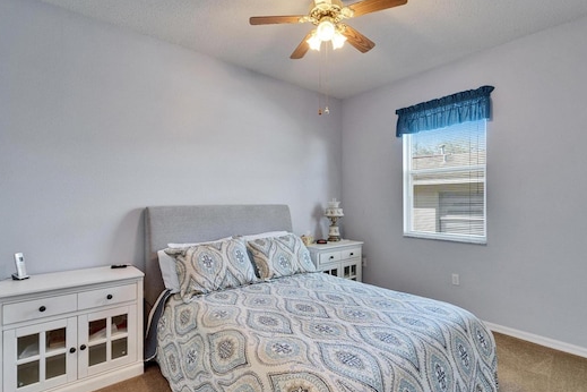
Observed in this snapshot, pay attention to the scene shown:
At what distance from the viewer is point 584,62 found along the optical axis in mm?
2468

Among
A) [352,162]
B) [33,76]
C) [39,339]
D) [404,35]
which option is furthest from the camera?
[352,162]

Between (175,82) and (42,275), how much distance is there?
1.88 meters

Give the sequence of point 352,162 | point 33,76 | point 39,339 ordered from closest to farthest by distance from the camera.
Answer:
point 39,339
point 33,76
point 352,162

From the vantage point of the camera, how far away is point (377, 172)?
396 cm

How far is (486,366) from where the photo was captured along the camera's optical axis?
1800 mm

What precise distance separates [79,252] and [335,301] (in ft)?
6.44

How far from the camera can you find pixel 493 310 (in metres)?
2.94

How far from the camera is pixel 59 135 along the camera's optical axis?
2.38m

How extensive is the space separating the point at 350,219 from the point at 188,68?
266cm

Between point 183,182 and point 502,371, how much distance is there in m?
3.02

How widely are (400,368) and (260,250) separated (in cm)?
154

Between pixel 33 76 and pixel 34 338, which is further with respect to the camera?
pixel 33 76

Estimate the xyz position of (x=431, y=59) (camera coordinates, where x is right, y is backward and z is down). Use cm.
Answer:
(140, -318, -138)

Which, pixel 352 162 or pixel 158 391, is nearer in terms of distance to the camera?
pixel 158 391

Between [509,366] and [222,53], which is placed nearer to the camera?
[509,366]

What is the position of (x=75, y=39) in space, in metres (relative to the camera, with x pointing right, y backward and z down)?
(-1.67, -2.46, -1.19)

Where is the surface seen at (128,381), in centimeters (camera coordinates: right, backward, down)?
(-116, -219, 130)

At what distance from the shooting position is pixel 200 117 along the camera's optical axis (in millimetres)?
3079

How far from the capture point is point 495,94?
2.95 metres

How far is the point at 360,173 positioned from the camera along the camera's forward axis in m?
4.17

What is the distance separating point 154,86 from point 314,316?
2369 millimetres

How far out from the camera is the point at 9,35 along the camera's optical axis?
223cm
